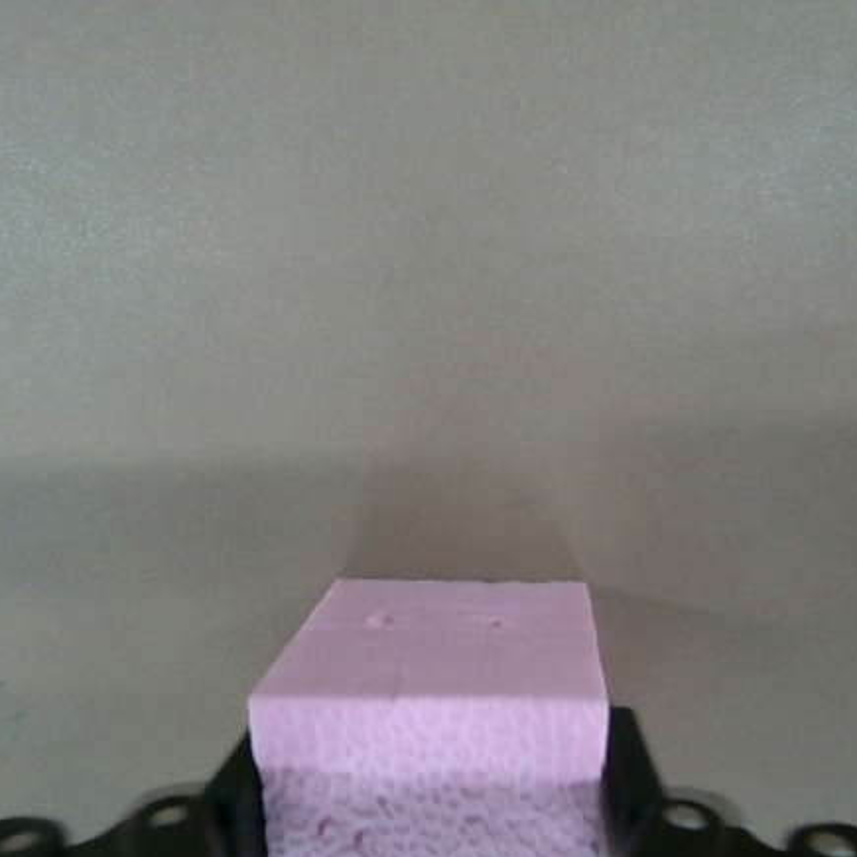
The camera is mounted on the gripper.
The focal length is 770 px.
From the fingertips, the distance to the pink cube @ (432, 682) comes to 4.6 cm.
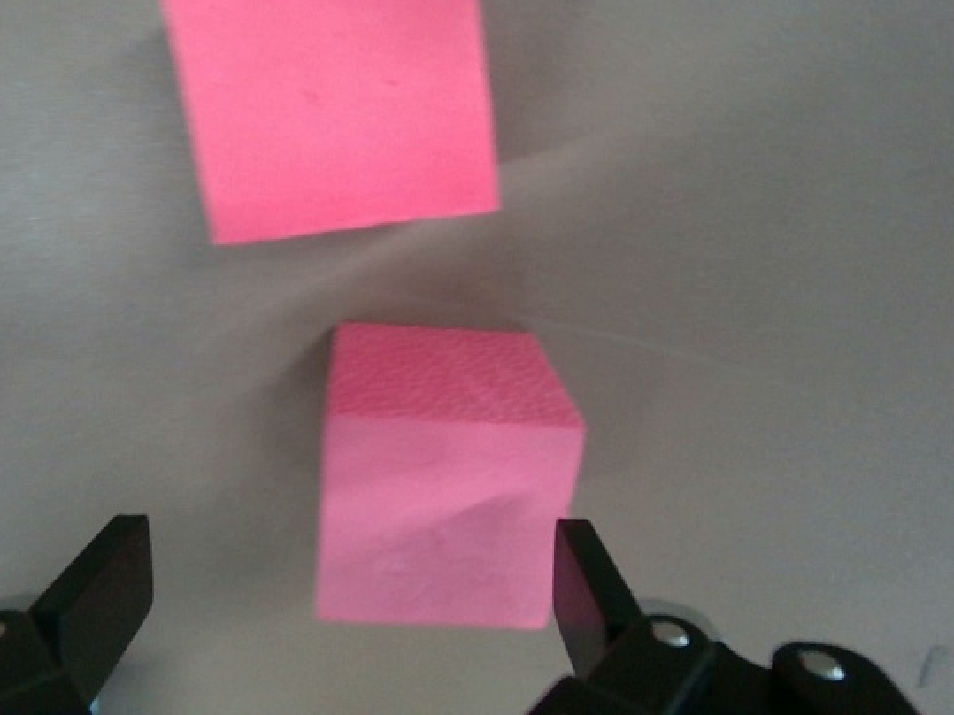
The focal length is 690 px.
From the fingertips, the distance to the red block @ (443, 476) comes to 3.0 cm.
